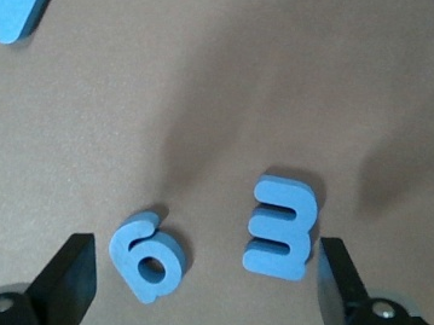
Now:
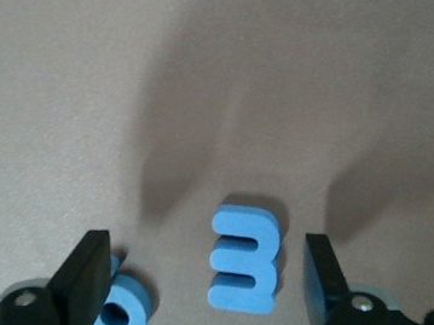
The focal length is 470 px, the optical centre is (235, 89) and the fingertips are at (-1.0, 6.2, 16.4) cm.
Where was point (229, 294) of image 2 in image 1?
[263, 259]
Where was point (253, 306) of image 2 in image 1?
[285, 272]
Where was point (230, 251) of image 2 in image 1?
[269, 219]
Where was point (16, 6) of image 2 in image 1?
out of view
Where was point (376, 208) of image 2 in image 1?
[407, 189]
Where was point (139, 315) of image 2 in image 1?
[175, 271]
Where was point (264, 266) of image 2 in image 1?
[299, 235]
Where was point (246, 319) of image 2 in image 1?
[276, 284]
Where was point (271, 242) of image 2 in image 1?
[309, 213]
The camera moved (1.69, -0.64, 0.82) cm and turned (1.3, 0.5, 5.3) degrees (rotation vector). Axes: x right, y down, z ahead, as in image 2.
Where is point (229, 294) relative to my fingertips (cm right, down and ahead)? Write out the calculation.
Match in image 1: (263, 259)
Lens distortion: small
With the camera's turn undone = (263, 259) rotated by (-1.3, -0.5, -5.3) degrees = (275, 268)
Parallax in x = 275 - 229 = 46 px
Pixels from centre = 275 - 235 = 40 px
Depth = (focal length * move right - pixels from centre * move ahead) / parallax = (470 * 1.69 - 40 * 0.82) / 46 = (794.3 - 32.8) / 46 = 761.5 / 46 = 16.6 cm
Right of the camera = (x - centre x) * depth / focal length = (229 - 235) * 16.6 / 470 = -0.2 cm
Down from the camera = (y - centre y) * depth / focal length = (294 - 89) * 16.6 / 470 = 7.2 cm
From the fingertips = (right, down, depth) - fingertips = (-0.2, 7.2, 16.6) - (-1.0, 6.2, 16.4) = (0.8, 1.0, 0.2) cm
If I closed now, would that point be between the fingertips? maybe
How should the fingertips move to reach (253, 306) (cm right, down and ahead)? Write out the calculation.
Match in image 1: (285, 272)
Lens distortion: small
With the camera's turn undone = (285, 272) rotated by (-1.3, -0.5, -5.3) degrees = (299, 279)
Parallax in x = 299 - 253 = 46 px
Pixels from centre = 299 - 235 = 64 px
Depth = (focal length * move right - pixels from centre * move ahead) / parallax = (470 * 1.69 - 64 * 0.82) / 46 = (794.3 - 52.48) / 46 = 741.82 / 46 = 16.1 cm
Right of the camera = (x - centre x) * depth / focal length = (253 - 235) * 16.1 / 470 = 0.6 cm
Down from the camera = (y - centre y) * depth / focal length = (306 - 89) * 16.1 / 470 = 7.4 cm
From the fingertips = (right, down, depth) - fingertips = (0.6, 7.4, 16.1) - (-1.0, 6.2, 16.4) = (1.6, 1.2, -0.3) cm
If I closed now, would that point be between the fingertips? maybe
